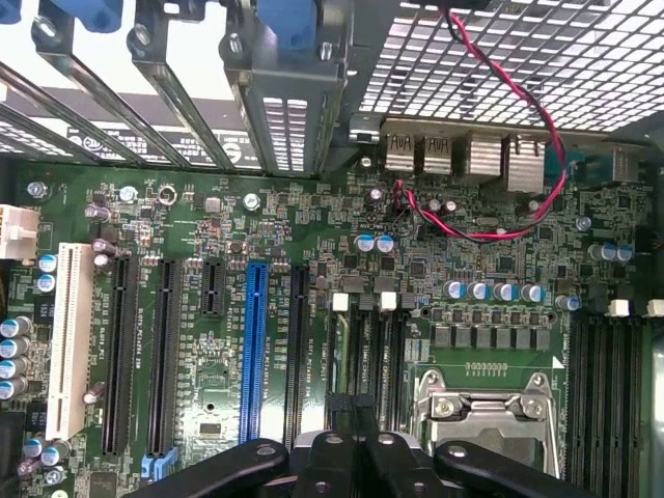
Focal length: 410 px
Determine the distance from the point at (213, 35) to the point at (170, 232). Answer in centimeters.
About 12.3 centimeters
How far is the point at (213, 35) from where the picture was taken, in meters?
About 0.093 meters
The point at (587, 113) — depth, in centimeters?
About 15.8 centimeters
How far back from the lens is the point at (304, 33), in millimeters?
About 87 millimeters
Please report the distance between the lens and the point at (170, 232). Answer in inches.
About 7.8 inches
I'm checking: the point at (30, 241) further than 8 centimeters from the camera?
Yes
